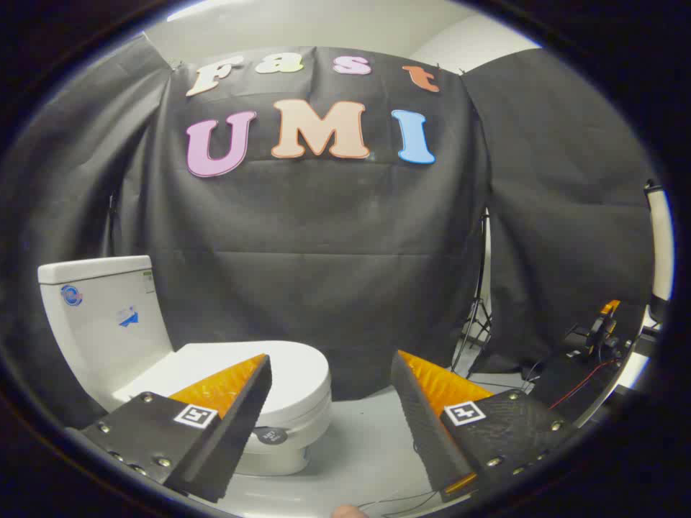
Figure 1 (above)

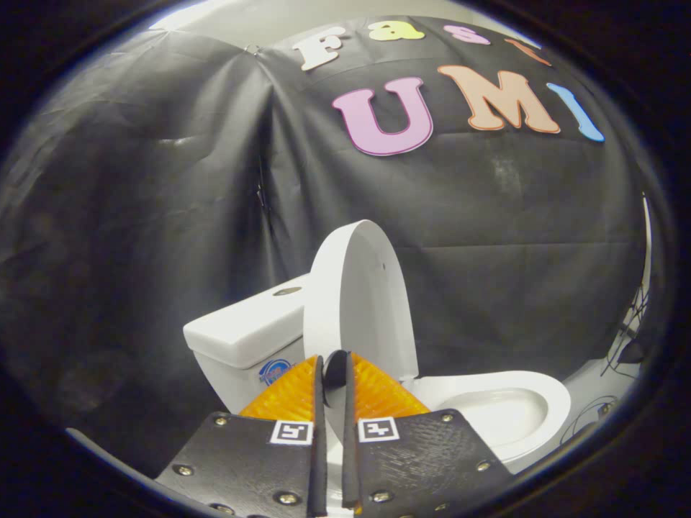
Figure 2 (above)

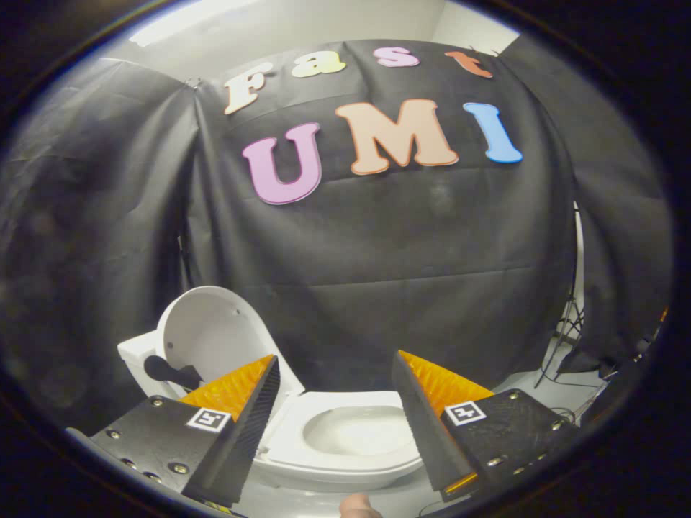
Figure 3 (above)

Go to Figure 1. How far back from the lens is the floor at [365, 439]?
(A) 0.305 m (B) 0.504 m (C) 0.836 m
B
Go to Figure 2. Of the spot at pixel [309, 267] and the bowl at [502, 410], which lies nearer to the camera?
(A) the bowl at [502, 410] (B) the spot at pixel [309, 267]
A
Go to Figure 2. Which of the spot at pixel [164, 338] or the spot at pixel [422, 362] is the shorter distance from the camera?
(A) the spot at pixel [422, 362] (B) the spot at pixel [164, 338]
B
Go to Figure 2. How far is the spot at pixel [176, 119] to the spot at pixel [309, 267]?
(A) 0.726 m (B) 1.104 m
A
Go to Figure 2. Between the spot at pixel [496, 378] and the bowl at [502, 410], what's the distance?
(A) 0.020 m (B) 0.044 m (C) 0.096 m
C
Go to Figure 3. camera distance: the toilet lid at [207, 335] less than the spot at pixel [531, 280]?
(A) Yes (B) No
A
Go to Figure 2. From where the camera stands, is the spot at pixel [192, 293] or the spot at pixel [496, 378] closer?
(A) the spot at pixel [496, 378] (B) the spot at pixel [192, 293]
A
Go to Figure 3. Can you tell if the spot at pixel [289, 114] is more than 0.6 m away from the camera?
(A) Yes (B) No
A
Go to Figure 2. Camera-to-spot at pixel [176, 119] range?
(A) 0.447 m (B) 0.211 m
A
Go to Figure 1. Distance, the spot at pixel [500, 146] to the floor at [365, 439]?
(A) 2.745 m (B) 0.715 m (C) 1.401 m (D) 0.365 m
C
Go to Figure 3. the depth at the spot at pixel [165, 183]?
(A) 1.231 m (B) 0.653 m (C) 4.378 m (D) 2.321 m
B
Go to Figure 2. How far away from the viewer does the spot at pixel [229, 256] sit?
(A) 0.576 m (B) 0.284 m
A
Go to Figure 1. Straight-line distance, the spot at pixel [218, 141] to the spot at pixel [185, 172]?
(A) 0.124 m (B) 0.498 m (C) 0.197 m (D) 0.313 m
C
